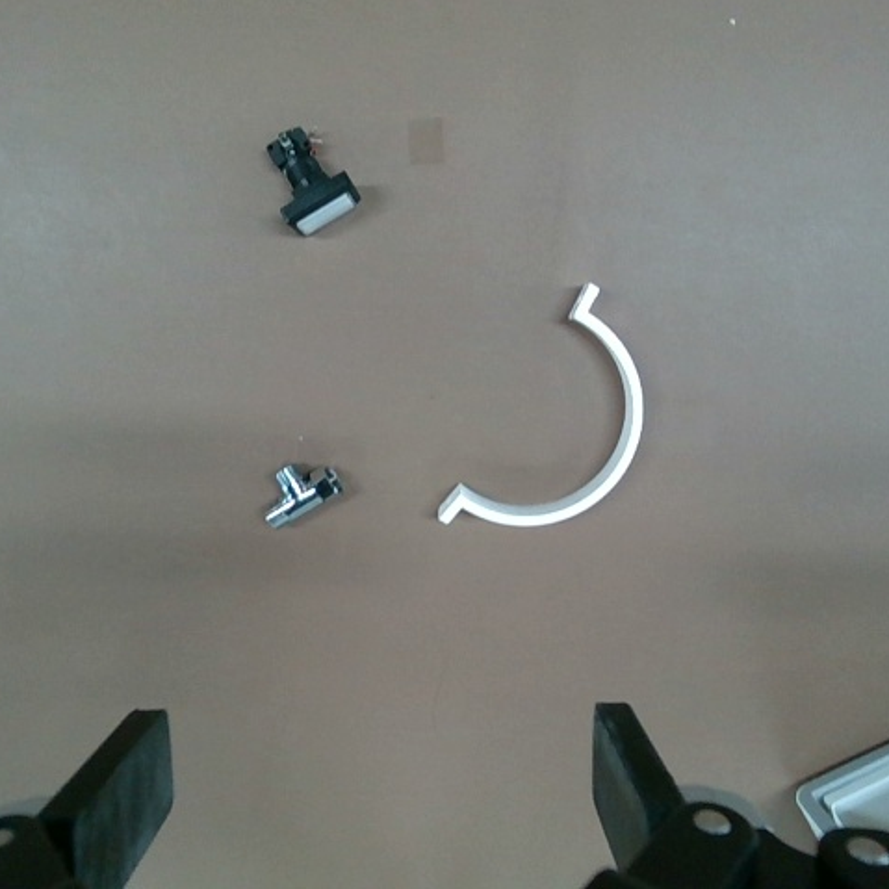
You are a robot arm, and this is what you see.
how far forward along the gripper's pointing direction is the white curved plastic strip at x=464, y=500 relative to the finger tips
Reply in plain English.
Answer:
I'd say 35.1 cm.
Relative to where the hand is now, is the white curved plastic strip at x=464, y=500 left or right? Reply in plain English.
Answer:
Right for the white curved plastic strip at x=464, y=500.
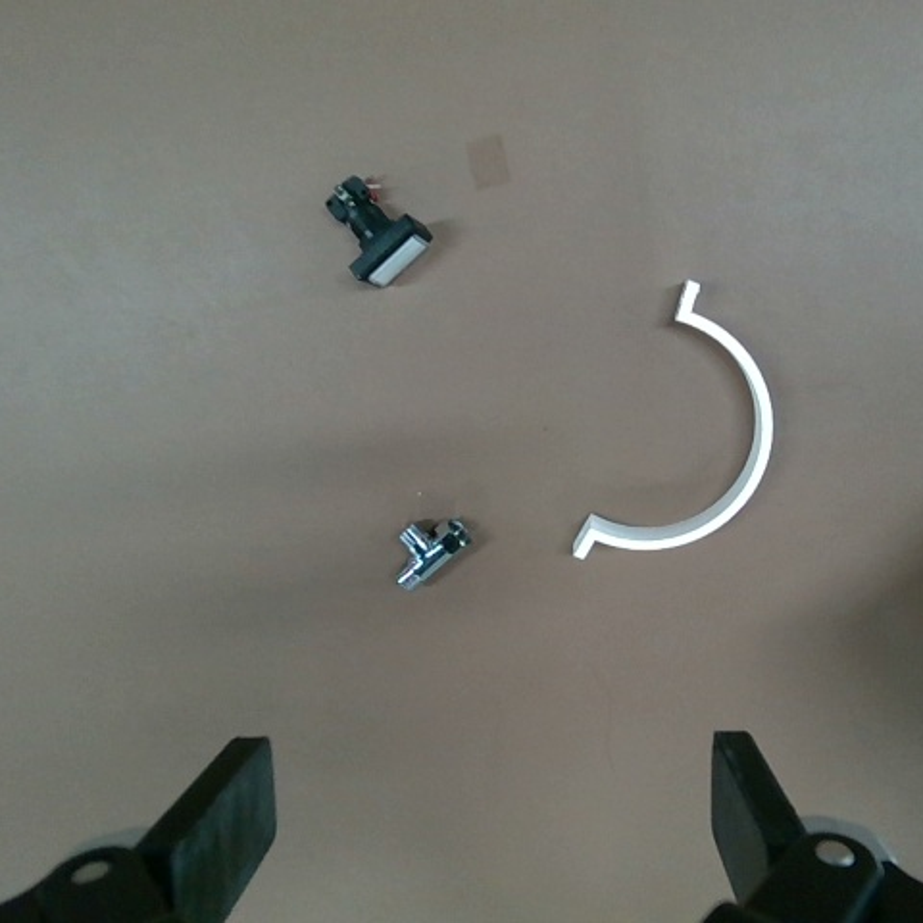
how far forward along the gripper's pointing direction is the white curved plastic strip at x=600, y=529 relative to the finger tips
Reply in plain English.
Answer:
I'd say 33.7 cm.
Relative to where the hand is now, is the white curved plastic strip at x=600, y=529 left or right? Reply in plain English.
Answer:
Right for the white curved plastic strip at x=600, y=529.
